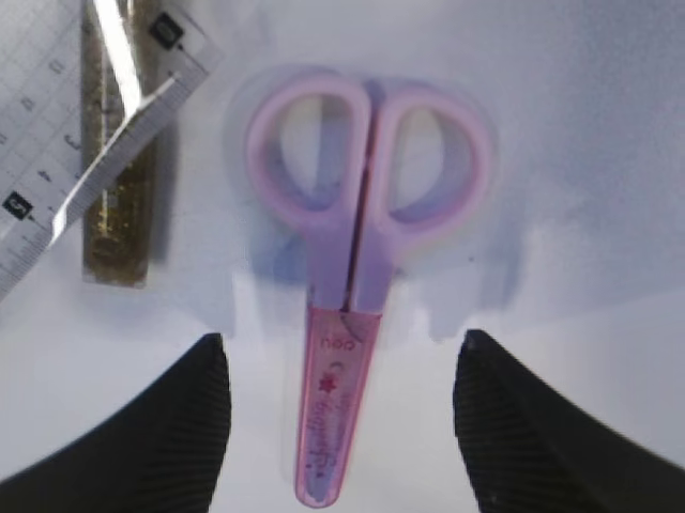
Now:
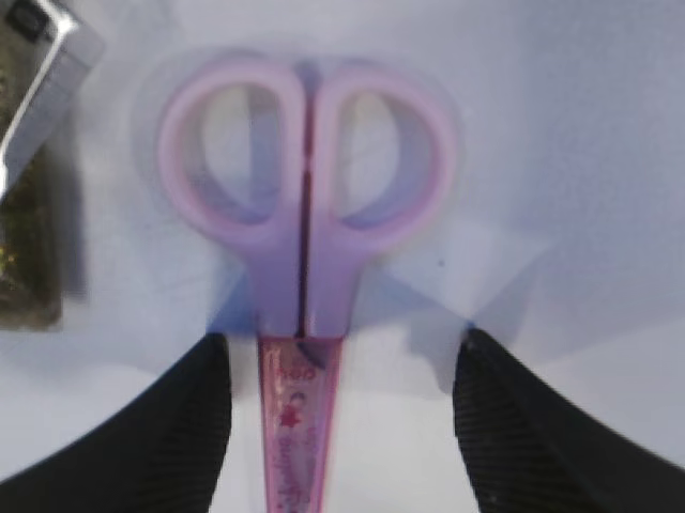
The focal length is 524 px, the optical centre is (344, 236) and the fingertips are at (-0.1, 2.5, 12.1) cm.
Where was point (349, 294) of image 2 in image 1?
[390, 279]
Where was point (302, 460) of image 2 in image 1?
[334, 423]
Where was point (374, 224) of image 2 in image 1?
[416, 220]
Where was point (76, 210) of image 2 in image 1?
[171, 186]
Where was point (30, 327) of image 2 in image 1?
[121, 282]
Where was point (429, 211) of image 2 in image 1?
[465, 211]
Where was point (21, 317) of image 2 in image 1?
[116, 272]
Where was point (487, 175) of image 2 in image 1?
[518, 184]
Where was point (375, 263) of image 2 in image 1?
[414, 253]
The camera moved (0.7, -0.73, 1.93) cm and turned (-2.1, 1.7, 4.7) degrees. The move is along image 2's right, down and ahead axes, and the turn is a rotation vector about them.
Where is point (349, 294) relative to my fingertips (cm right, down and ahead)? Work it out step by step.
Same point in image 1: (390, 279)
Lens distortion: small
With the camera's turn undone = (390, 279) rotated by (2.1, -1.7, -4.7) degrees = (377, 256)
Shift in y = 256 - 294 = -38 px
Pixels from centre = 256 - 236 = 20 px
Depth = (focal length * move down - pixels from centre * move ahead) / shift = (524 * (-0.73) - 20 * 1.93) / (-38) = (-382.52 - 38.6) / (-38) = -421.12 / (-38) = 11.1 cm
Right of the camera = (x - centre x) * depth / focal length = (349 - 344) * 11.1 / 524 = 0.1 cm
Down from the camera = (y - centre y) * depth / focal length = (294 - 236) * 11.1 / 524 = 1.2 cm
From the fingertips = (right, down, depth) - fingertips = (0.1, 1.2, 11.1) - (-0.1, 2.5, 12.1) = (0.2, -1.3, -1.0) cm
Between the fingers? maybe
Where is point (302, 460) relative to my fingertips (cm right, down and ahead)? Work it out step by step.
Same point in image 1: (334, 423)
Lens distortion: small
With the camera's turn undone = (334, 423) rotated by (2.1, -1.7, -4.7) degrees = (333, 403)
Shift in y = 403 - 460 = -57 px
Pixels from centre = 403 - 236 = 167 px
Depth = (focal length * move down - pixels from centre * move ahead) / shift = (524 * (-0.73) - 167 * 1.93) / (-57) = (-382.52 - 322.31) / (-57) = -704.83 / (-57) = 12.4 cm
Right of the camera = (x - centre x) * depth / focal length = (302 - 344) * 12.4 / 524 = -1.0 cm
Down from the camera = (y - centre y) * depth / focal length = (460 - 236) * 12.4 / 524 = 5.3 cm
From the fingertips = (right, down, depth) - fingertips = (-1.0, 5.3, 12.4) - (-0.1, 2.5, 12.1) = (-0.9, 2.8, 0.3) cm
Between the fingers? no
